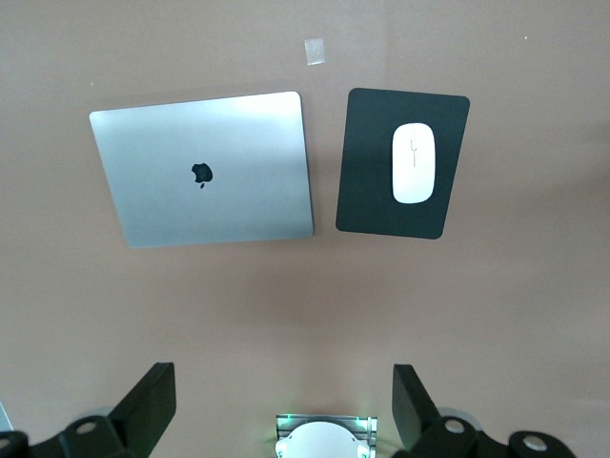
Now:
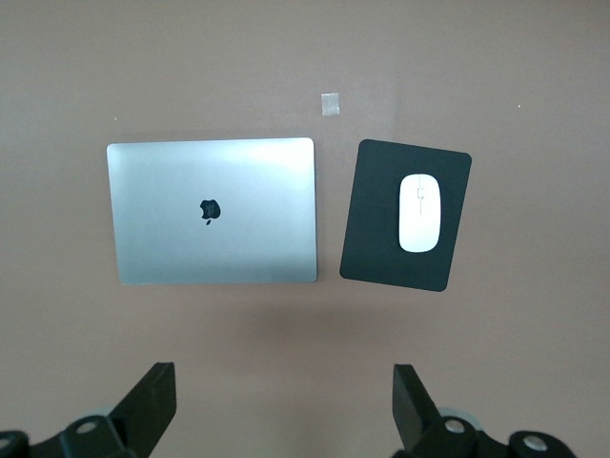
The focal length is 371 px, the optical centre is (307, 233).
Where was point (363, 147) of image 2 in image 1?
[353, 97]
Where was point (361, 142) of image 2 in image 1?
[351, 92]
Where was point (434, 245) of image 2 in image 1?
[428, 196]
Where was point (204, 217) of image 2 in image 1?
[197, 180]
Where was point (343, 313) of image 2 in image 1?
[341, 263]
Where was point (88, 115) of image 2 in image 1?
[64, 82]
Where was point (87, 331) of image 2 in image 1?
[106, 290]
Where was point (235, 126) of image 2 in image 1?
[217, 83]
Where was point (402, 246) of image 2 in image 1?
[396, 198]
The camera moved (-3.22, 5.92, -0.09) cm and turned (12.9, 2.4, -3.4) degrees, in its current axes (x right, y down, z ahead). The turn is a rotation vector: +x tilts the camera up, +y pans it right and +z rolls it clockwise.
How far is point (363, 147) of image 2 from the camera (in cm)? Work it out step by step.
In image 1: (353, 97)
Lens distortion: small
Without the rotation = (353, 97) rotated by (-12.9, -2.4, 3.4) degrees = (340, 189)
Shift in y = 189 - 147 = 42 px
Pixels from centre = 189 - 233 = -44 px
Depth = (focal length * move down - pixels from centre * move ahead) / shift = (371 * 5.92 - (-44) * (-0.09)) / 42 = (2196.32 - 3.96) / 42 = 2192.36 / 42 = 52.2 cm
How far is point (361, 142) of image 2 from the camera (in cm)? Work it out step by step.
In image 1: (351, 92)
Lens distortion: small
Without the rotation = (351, 92) rotated by (-12.9, -2.4, 3.4) degrees = (339, 184)
Shift in y = 184 - 142 = 42 px
Pixels from centre = 184 - 233 = -49 px
Depth = (focal length * move down - pixels from centre * move ahead) / shift = (371 * 5.92 - (-49) * (-0.09)) / 42 = (2196.32 - 4.41) / 42 = 2191.91 / 42 = 52.2 cm
